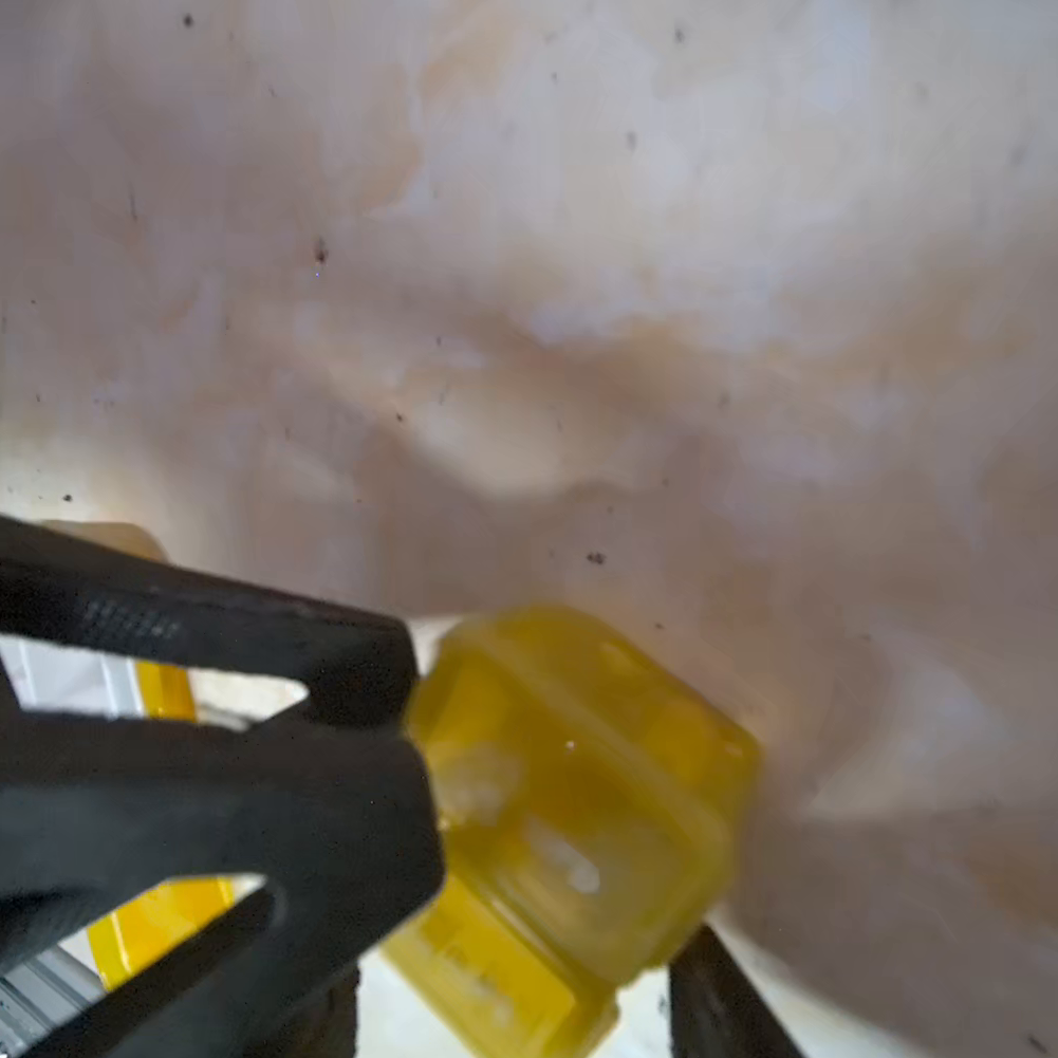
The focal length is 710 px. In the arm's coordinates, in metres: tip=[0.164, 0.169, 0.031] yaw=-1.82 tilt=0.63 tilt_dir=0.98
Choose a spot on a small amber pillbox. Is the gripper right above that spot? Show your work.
Small amber pillbox: pixel (569, 808)
Spot straight below the gripper: (508, 988)
Offset right in the image ≈ 0.007 m
Offset up in the image ≈ 0.026 m
Image right, in the arm's axes = (cos(yaw), sin(yaw)) = (cos(-1.82), sin(-1.82)) = (-0.247, -0.969)
Image up, in the arm's axes = (-sin(yaw), cos(yaw)) = (0.969, -0.247)
Move = offset right * image right + offset up * image up = 0.007 * (-0.247, -0.969) + 0.026 * (0.969, -0.247) = (0.023, -0.013) m
New position = tip + move = (0.164, 0.169) + (0.023, -0.013) = (0.187, 0.156) m
Distance to move = sqrt(0.023^2 + (-0.013)^2) = 0.026 m
Lined up (within 0.02 m)? 0.026 >= 0.02, so no
